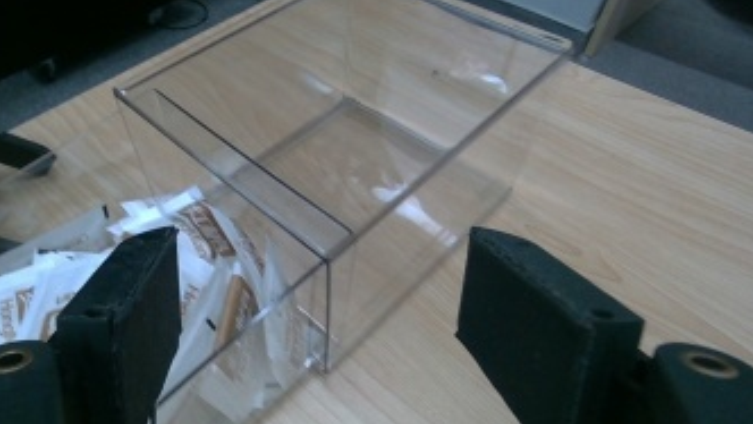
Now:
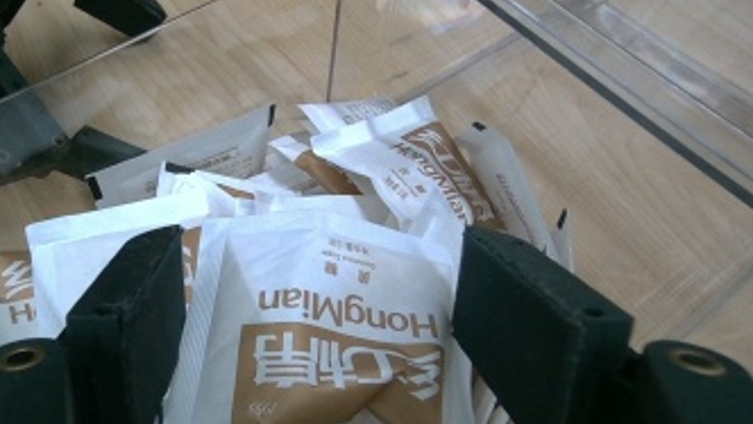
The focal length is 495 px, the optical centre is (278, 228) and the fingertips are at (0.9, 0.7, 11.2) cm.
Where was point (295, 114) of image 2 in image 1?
[121, 209]
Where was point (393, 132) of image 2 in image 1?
[174, 209]
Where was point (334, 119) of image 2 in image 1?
[143, 207]
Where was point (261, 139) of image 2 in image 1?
[102, 227]
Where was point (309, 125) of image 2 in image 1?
[126, 214]
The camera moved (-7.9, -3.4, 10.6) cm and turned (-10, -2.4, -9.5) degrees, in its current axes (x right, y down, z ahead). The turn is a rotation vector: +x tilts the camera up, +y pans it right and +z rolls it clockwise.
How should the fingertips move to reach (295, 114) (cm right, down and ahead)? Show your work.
Same point in image 1: (121, 209)
Lens distortion: small
Corrected for the turn = (121, 209) rotated by (10, 2.4, 9.5) degrees = (152, 98)
Shift in x = 152 - 295 = -143 px
Pixels from centre = 152 - 278 = -126 px
Depth = (focal length * move right - pixels from centre * move ahead) / shift = (495 * (-7.9) - (-126) * 10.6) / (-143) = (-3910.5 - (-1335.6)) / (-143) = -2574.9 / (-143) = 18.0 cm
Right of the camera = (x - centre x) * depth / focal length = (295 - 278) * 18.0 / 495 = 0.6 cm
Down from the camera = (y - centre y) * depth / focal length = (114 - 228) * 18.0 / 495 = -4.1 cm
Offset = (right, down, depth) - fingertips = (0.6, -4.1, 18.0) - (0.9, 0.7, 11.2) = (-0.3, -4.8, 6.8) cm
Between the fingers? no
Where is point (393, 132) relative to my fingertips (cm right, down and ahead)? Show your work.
Same point in image 1: (174, 209)
Lens distortion: small
Corrected for the turn = (174, 209) rotated by (10, 2.4, 9.5) degrees = (205, 106)
Shift in x = 205 - 393 = -188 px
Pixels from centre = 205 - 278 = -73 px
Depth = (focal length * move right - pixels from centre * move ahead) / shift = (495 * (-7.9) - (-73) * 10.6) / (-188) = (-3910.5 - (-773.8)) / (-188) = -3136.7 / (-188) = 16.7 cm
Right of the camera = (x - centre x) * depth / focal length = (393 - 278) * 16.7 / 495 = 3.9 cm
Down from the camera = (y - centre y) * depth / focal length = (132 - 228) * 16.7 / 495 = -3.2 cm
Offset = (right, down, depth) - fingertips = (3.9, -3.2, 16.7) - (0.9, 0.7, 11.2) = (3.0, -3.9, 5.5) cm
Between the fingers? no
